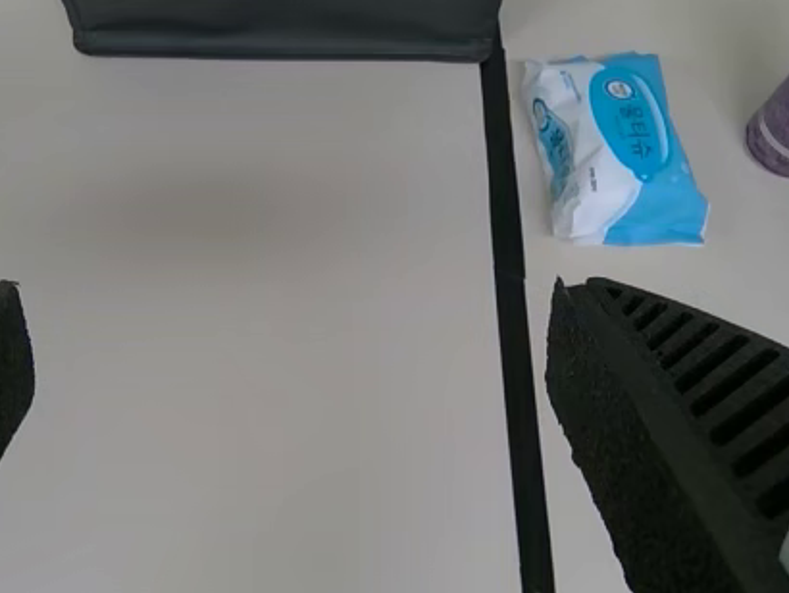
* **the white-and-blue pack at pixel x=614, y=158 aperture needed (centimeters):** 8.1
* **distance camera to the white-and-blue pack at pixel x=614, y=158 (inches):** 17.4
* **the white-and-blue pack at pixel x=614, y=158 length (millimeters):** 120
